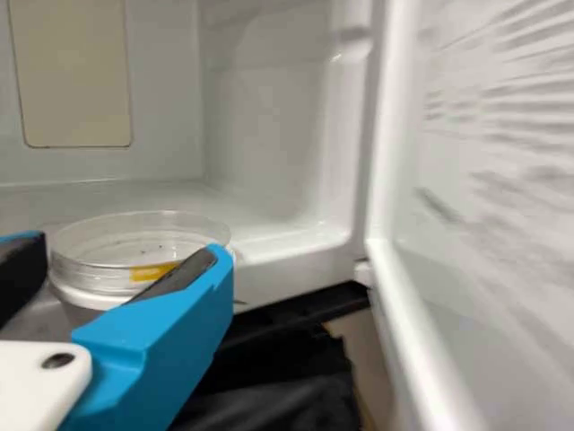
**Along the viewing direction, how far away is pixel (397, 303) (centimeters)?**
18.2 cm.

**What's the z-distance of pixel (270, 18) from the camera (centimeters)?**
34.8 cm.

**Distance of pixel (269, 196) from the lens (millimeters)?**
374 mm.

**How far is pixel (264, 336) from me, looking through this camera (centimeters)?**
25.5 cm.

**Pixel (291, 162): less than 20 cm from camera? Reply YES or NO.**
NO.

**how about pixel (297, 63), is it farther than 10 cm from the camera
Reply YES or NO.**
YES.

